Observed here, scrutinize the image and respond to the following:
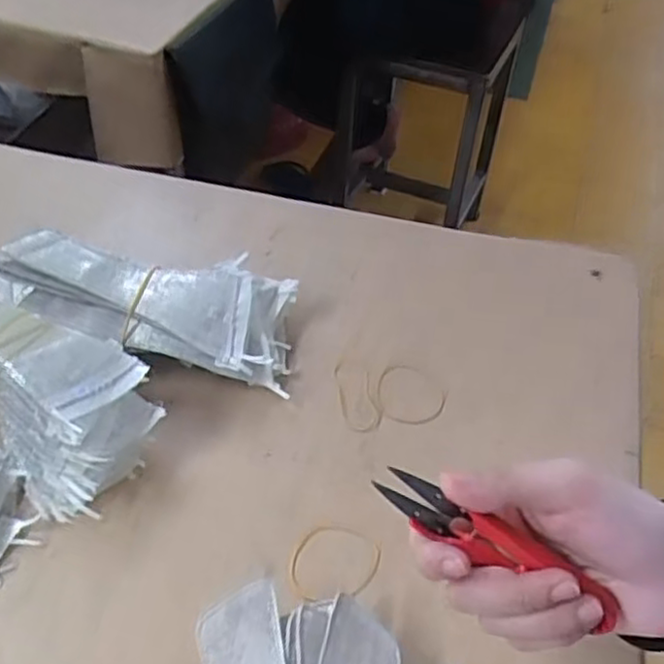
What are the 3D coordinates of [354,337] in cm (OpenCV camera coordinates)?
(1.6, 0.4, 50.6)

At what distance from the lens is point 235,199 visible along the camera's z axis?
613mm

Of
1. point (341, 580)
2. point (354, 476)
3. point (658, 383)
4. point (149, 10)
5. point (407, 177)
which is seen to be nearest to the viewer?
point (341, 580)

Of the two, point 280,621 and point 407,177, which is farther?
point 407,177

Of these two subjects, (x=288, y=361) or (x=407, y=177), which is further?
(x=407, y=177)

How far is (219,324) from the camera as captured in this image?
0.460m

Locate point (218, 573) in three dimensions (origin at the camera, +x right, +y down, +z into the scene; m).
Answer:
(-0.063, 0.134, 0.391)

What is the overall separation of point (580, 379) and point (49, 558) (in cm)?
35.7

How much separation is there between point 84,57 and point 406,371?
2.108 ft

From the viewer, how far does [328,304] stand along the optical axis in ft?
1.716

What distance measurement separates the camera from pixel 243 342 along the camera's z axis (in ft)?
1.520

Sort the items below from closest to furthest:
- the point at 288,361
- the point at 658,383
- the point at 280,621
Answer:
the point at 280,621 → the point at 288,361 → the point at 658,383

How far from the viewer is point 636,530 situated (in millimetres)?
279

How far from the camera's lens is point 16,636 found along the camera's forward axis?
367 millimetres

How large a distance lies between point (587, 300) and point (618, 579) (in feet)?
0.909

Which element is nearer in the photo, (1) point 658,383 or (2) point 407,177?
(1) point 658,383

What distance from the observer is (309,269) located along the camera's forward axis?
0.536 metres

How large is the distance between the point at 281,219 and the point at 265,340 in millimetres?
149

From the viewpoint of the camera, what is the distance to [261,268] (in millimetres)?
570

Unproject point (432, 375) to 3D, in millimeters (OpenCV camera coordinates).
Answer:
(70, 30, 493)

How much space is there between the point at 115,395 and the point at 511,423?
0.828 feet

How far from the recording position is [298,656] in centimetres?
32.8

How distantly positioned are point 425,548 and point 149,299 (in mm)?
256
